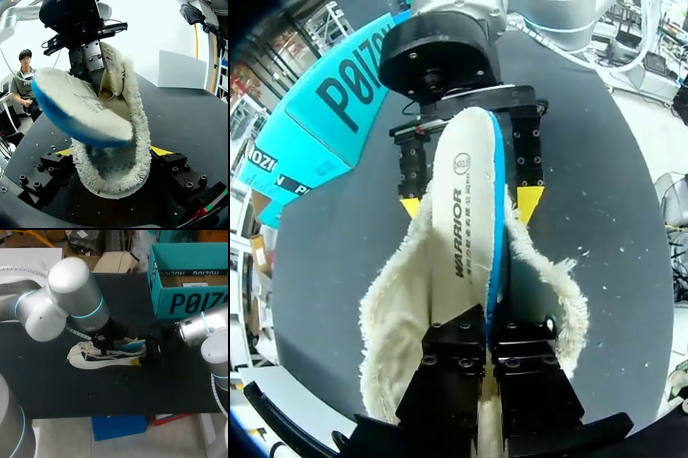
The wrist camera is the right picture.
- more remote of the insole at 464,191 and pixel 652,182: pixel 652,182
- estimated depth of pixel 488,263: 9.4cm
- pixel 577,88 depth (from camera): 19.9cm
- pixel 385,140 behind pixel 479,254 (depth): 16.6cm
